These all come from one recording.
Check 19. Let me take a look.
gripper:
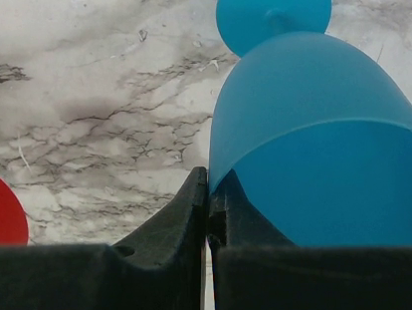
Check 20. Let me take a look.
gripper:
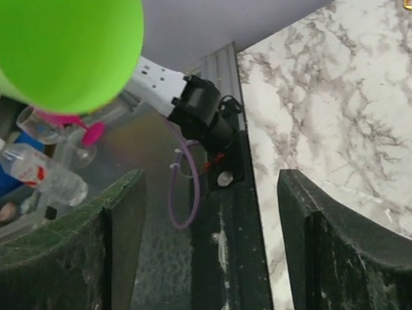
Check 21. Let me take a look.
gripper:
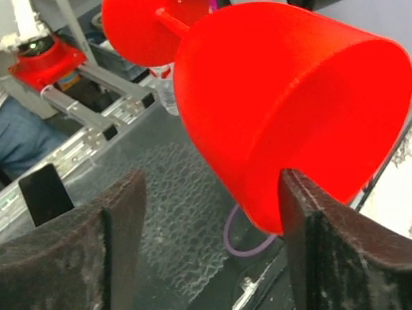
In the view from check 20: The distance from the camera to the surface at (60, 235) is 8.7cm.
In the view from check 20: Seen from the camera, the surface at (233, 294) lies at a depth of 55.8cm.
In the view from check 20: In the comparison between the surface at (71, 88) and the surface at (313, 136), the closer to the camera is the surface at (71, 88).
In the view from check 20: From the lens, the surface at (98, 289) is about 9.6cm away.
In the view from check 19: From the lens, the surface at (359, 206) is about 16.2cm away.
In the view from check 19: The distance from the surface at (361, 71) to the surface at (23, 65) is 27.6cm.
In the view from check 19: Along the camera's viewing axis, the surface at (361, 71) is 12.8cm out.
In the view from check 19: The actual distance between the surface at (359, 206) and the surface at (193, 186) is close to 8.0cm.
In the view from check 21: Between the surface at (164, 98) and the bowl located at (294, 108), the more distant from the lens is the surface at (164, 98).
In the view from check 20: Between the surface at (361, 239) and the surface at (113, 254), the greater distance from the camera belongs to the surface at (113, 254).
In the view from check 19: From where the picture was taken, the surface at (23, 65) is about 31.6cm away.
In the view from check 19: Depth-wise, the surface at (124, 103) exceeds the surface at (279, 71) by 18.6cm.
